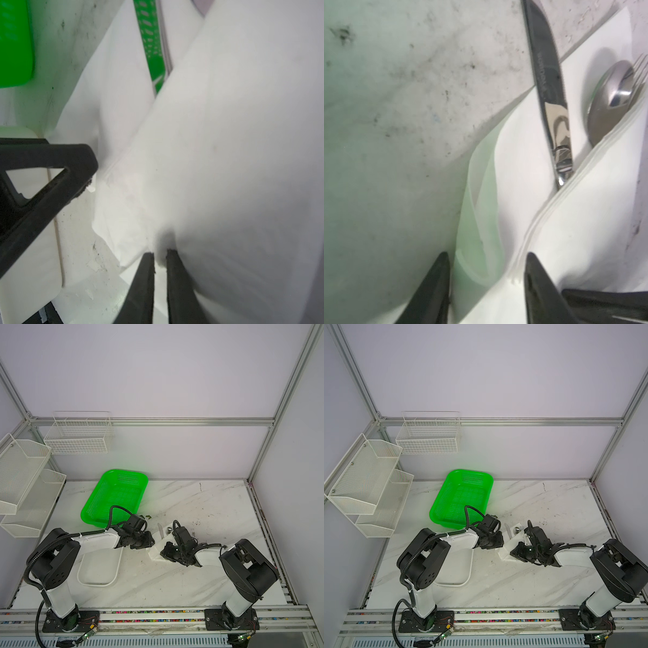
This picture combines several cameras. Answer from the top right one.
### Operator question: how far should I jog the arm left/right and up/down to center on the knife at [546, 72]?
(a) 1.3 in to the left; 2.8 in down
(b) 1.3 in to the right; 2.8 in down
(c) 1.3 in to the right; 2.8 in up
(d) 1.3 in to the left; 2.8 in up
(c)

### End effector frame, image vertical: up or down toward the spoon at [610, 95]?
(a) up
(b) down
(a)

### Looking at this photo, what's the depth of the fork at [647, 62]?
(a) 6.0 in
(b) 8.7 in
(a)

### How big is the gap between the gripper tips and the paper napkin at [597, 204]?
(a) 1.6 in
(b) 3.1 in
(b)

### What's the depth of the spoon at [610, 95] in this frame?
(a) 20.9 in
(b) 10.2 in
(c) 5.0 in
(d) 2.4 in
(c)

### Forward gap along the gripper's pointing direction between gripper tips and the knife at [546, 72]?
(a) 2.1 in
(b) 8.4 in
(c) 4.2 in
(a)

